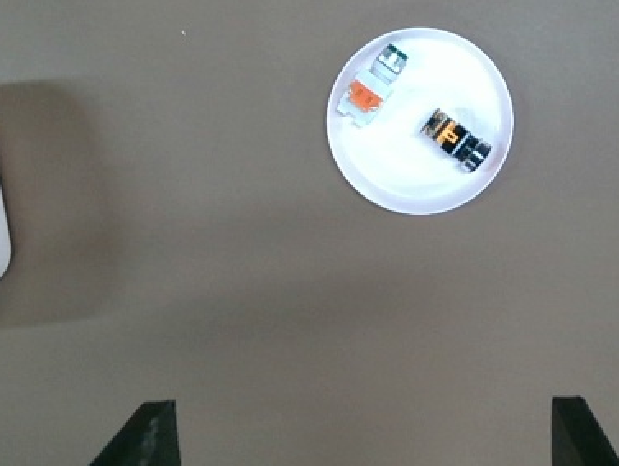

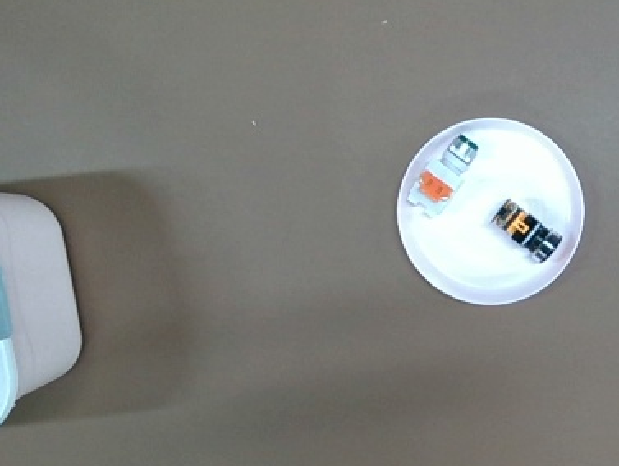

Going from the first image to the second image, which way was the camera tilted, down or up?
Up
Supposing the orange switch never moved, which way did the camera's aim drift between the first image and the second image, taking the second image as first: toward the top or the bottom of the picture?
The bottom
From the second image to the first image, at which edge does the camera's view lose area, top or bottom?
Top
